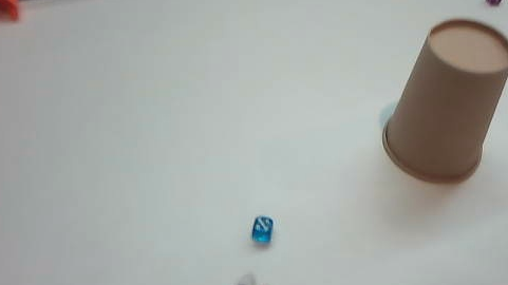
Should a centred tool travel towards or away from the left side of the frame to grab the cup? Answer: away from
Is the claim 'the cup is not on the right side of the photo' correct? Answer: no
